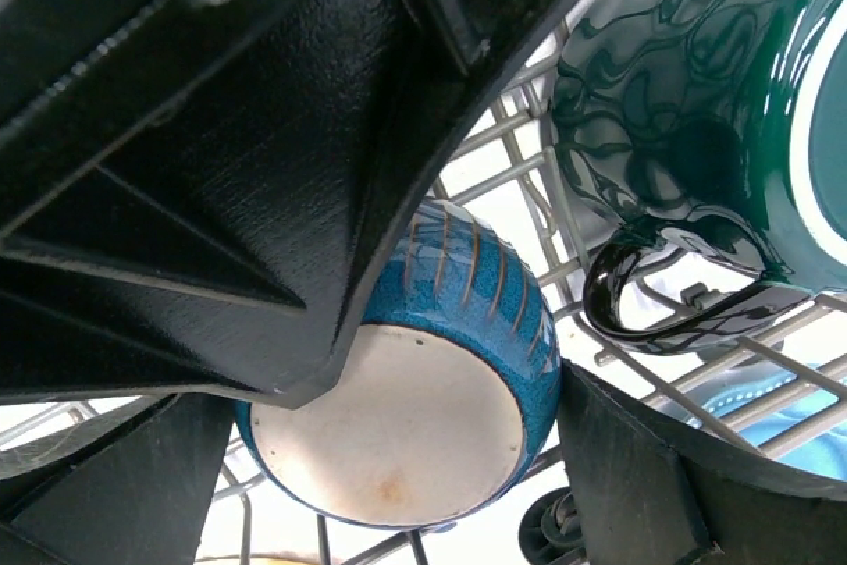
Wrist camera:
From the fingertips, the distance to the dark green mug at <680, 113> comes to 3.7 in.
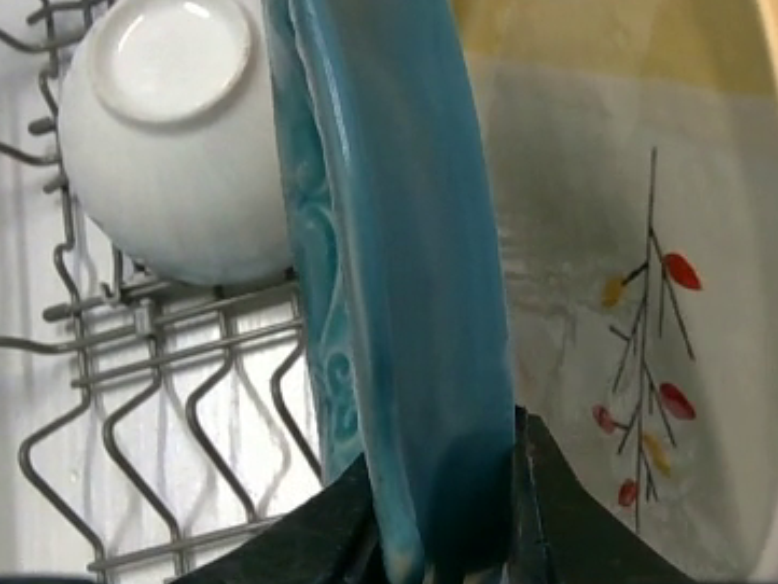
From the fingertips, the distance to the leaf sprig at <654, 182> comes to 2.5 in.
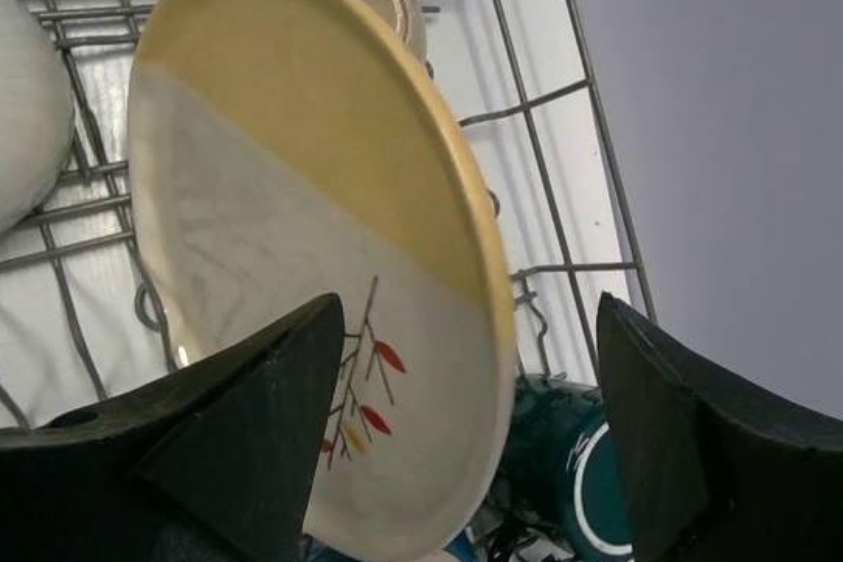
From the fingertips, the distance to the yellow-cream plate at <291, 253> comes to 3.7 in.
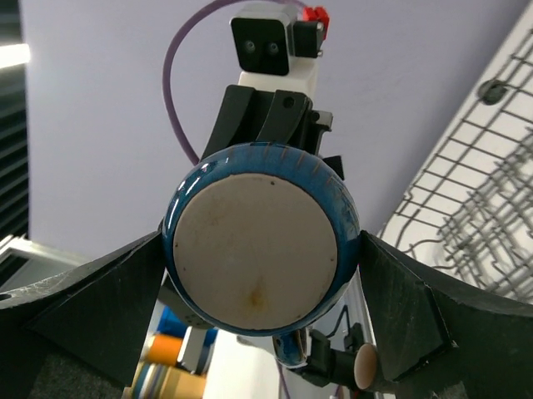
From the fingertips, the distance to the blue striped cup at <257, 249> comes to 1.0 in.
